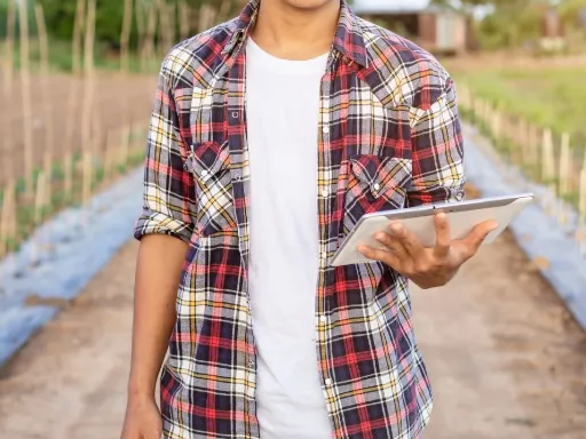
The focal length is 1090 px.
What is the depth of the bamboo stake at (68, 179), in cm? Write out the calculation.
Opposite edges: (68, 151), (68, 201)
Real size ≈ 30.7 cm
Size in the image = 201 − 151 = 50 px
Distance from the camera = focal length × real size ÷ size in the image = 1090 × 30.7 ÷ 50 = 669.3 cm
